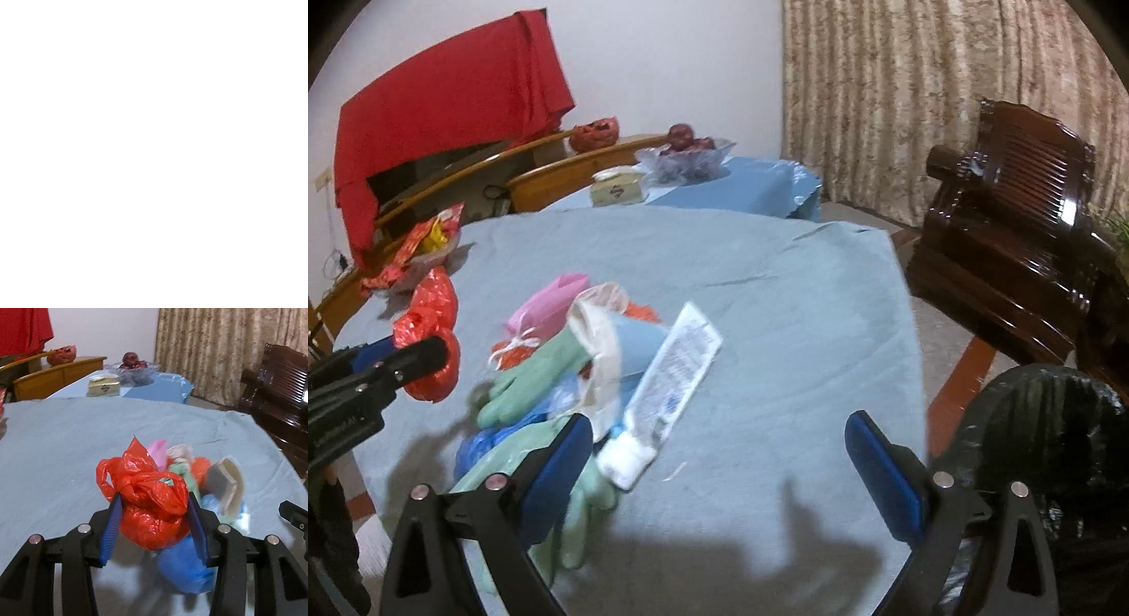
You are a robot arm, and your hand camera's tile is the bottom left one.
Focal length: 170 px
> Quick one: depth of the spot at (264, 407), in mm?
About 1148 mm.
> What's the distance from my viewpoint to the spot at (137, 501), in mm?
About 109 mm.
> Does the red bag located at (153, 504) appear closer to the camera than the spot at (166, 363) in this picture? Write 1 for yes and 0 for no.
1
> Camera-to-spot at (62, 323) range, in mm?
About 1020 mm.
> Which object has the greater depth, the spot at (84, 451) or the spot at (96, 326)?
The spot at (96, 326).
> How far back from the lens is the spot at (181, 371), in mm?
About 2144 mm.
